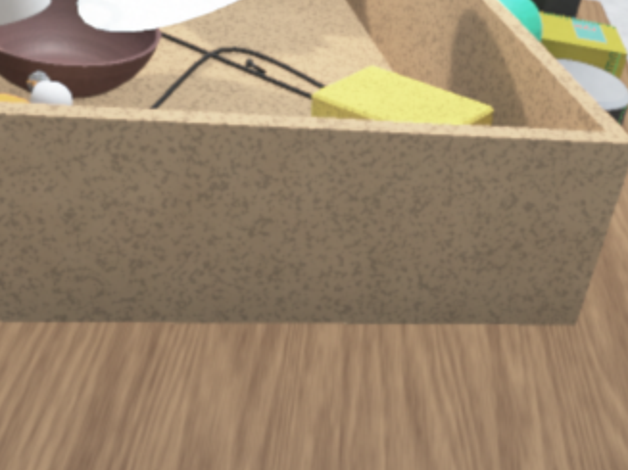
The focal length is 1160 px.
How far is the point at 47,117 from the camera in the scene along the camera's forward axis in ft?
1.76

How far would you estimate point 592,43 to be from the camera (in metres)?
1.02

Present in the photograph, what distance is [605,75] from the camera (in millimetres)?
934

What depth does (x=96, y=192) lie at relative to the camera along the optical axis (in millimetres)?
566

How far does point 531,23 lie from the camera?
3.155 feet

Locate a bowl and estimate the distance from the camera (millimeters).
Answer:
(66, 45), 862 millimeters

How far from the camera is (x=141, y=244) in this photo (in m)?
0.59

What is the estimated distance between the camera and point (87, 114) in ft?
1.79

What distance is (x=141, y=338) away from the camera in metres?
0.60
